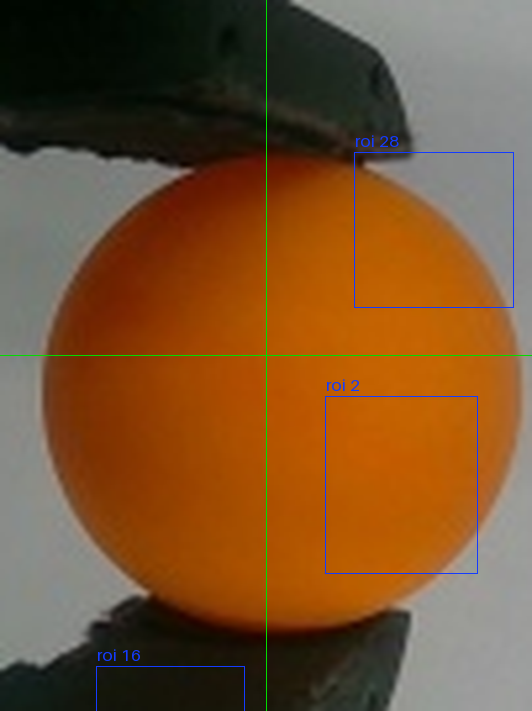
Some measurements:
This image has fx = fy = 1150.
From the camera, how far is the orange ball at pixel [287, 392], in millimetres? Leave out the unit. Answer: 75
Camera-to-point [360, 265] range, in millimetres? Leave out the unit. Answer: 78
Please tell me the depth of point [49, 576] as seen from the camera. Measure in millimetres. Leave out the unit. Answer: 280
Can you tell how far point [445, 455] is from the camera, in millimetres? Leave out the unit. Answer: 79
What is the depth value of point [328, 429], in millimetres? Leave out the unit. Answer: 75
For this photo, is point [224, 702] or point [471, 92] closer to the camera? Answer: point [224, 702]
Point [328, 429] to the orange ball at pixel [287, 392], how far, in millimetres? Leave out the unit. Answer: 4
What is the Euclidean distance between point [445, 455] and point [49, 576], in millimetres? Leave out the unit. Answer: 215
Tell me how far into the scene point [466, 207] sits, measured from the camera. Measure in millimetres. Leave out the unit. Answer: 308
